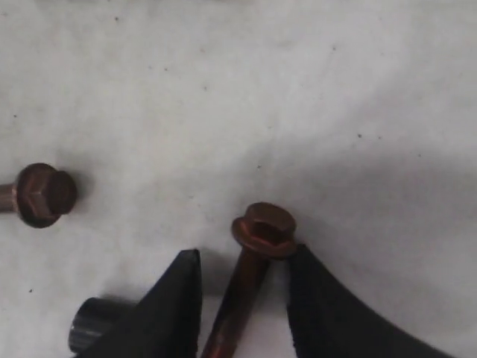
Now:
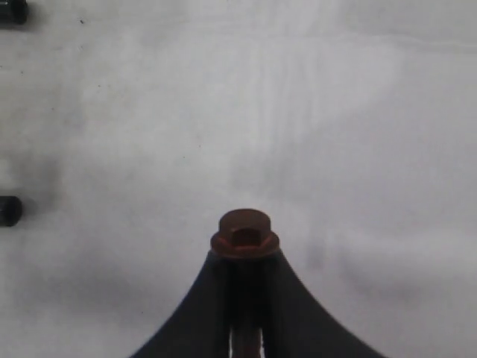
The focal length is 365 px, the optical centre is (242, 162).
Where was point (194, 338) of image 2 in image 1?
on the gripper
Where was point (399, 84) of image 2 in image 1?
out of view
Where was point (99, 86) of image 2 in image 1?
[363, 141]
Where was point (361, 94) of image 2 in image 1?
out of view
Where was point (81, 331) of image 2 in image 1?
out of view
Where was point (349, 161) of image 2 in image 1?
out of view
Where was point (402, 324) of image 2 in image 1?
out of view
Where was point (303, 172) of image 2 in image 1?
out of view
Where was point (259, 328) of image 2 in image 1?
on the gripper
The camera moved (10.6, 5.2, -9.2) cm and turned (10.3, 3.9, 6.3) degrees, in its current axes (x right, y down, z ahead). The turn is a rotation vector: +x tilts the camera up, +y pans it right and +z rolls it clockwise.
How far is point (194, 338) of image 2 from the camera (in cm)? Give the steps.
Same point in image 1: it moves with the camera, so can't triangulate
Depth ≈ 7.1 cm
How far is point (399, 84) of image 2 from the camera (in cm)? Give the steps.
Same point in image 1: out of view, so can't triangulate
Depth ≈ 19.4 cm
